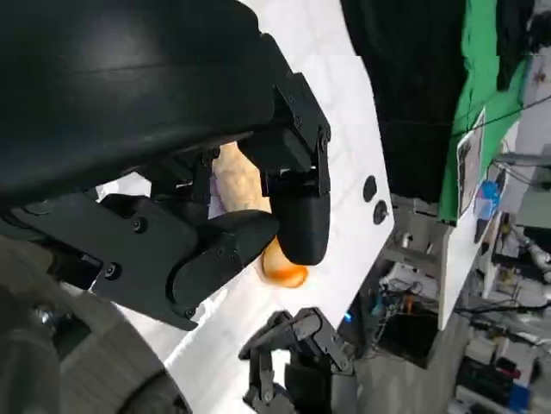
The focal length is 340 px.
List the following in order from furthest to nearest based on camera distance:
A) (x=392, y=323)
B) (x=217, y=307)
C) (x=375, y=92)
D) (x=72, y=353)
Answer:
(x=392, y=323), (x=375, y=92), (x=72, y=353), (x=217, y=307)

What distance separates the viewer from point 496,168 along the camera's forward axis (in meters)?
1.47

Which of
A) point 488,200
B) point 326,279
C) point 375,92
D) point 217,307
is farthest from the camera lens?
point 488,200

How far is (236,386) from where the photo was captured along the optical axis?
50.4cm

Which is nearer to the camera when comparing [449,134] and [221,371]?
[221,371]

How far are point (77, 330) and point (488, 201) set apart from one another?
4.666 ft

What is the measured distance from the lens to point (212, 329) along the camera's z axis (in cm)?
44.5

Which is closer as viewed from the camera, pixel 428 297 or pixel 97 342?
pixel 97 342

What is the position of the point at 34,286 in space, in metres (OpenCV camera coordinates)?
(-0.569, 0.182, 0.778)

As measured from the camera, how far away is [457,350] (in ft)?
12.37

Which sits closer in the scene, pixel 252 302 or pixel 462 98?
pixel 252 302

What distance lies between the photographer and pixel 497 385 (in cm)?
334.5

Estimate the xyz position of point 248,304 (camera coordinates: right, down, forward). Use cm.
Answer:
(-4.6, 13.9, 49.4)

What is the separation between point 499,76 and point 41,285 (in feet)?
4.45

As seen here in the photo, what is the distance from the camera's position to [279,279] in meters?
0.49

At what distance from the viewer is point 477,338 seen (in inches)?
137.68

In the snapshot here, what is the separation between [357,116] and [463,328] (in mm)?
3908

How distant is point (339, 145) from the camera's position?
0.61 meters

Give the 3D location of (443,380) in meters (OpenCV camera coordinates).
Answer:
(1.713, 1.810, 3.511)

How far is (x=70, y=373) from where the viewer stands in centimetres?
82.6

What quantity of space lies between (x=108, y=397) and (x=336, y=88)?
0.98 metres

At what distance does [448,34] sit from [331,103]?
0.42 m

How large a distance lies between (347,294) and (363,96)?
41.7 cm
